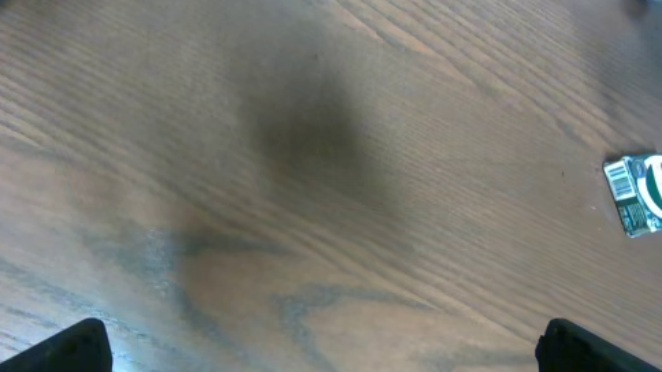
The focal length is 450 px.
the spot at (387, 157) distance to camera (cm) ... 32
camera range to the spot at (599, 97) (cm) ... 40
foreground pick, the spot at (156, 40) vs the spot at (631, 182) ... spot at (156, 40)
